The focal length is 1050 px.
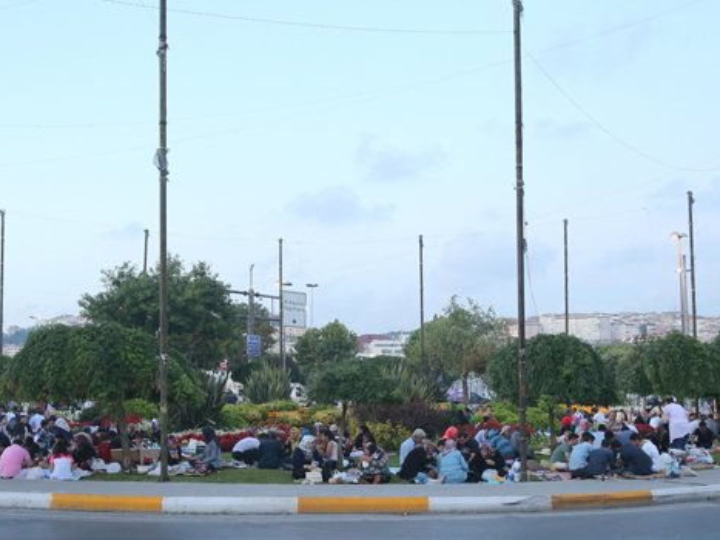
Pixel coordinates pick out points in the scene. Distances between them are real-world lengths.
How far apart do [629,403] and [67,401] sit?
47076 millimetres

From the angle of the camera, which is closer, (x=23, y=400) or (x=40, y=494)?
(x=40, y=494)

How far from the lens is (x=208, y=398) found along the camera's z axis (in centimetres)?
3189

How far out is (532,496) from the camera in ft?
54.8

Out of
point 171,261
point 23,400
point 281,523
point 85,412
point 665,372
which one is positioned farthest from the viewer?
point 171,261

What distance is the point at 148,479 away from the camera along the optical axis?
19829mm

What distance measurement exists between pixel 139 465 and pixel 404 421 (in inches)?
367

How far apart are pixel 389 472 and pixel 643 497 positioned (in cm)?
483

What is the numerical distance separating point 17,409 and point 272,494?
23.6 metres

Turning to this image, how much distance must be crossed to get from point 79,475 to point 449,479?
278 inches

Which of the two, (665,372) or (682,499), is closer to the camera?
(682,499)

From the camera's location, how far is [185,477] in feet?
65.4

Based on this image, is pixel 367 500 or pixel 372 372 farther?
pixel 372 372

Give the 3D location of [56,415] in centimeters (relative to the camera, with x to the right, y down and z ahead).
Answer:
(-956, 458, 3287)

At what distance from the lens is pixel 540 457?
25235 mm

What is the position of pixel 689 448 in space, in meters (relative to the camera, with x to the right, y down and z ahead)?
(7.45, 4.02, 23.64)

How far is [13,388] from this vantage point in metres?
20.7

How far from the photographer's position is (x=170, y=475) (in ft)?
66.1

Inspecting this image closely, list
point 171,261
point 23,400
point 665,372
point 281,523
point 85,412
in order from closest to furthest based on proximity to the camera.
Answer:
point 281,523 → point 23,400 → point 665,372 → point 85,412 → point 171,261

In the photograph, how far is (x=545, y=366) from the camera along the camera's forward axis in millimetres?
26221

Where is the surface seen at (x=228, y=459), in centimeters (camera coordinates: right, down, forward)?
(-319, 459, 2543)

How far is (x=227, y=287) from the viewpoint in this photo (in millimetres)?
55037

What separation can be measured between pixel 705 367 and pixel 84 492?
2108 centimetres
